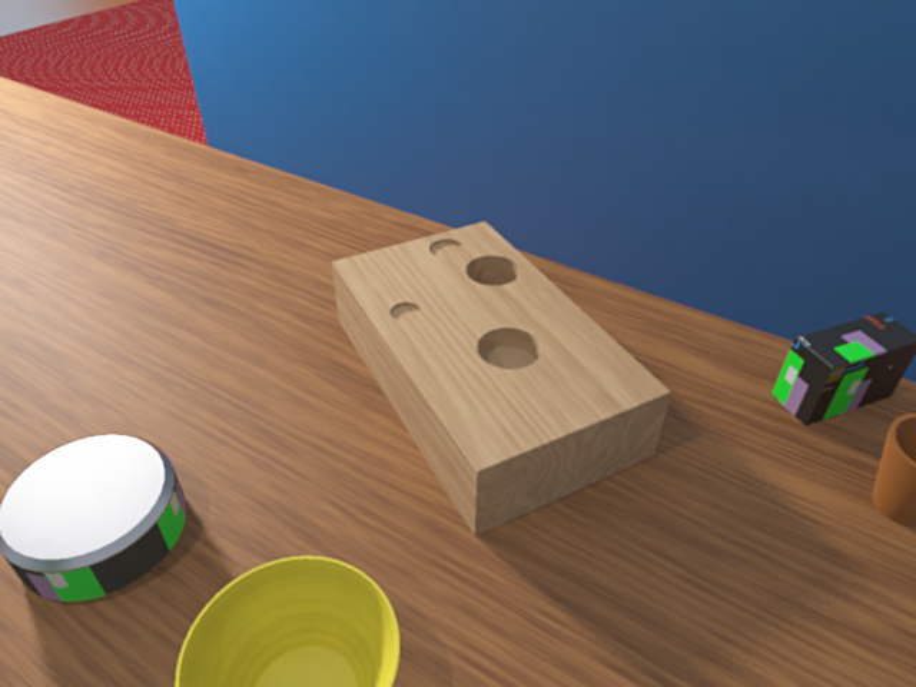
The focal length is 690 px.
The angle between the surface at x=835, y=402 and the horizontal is 90 degrees.
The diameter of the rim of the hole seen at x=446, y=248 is 2.6 centimeters.
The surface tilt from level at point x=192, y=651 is 76 degrees.
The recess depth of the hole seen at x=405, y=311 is 0.3 centimeters.
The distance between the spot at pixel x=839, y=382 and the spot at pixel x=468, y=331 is 22.7 centimeters.
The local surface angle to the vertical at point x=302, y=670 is 90 degrees.
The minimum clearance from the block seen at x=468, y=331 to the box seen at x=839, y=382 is 10.3 centimeters.
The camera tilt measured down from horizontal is 40 degrees.
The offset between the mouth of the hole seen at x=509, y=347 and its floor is 1.5 centimeters.
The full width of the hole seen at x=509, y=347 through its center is 3.8 centimeters.
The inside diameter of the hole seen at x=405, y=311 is 2.0 centimeters.
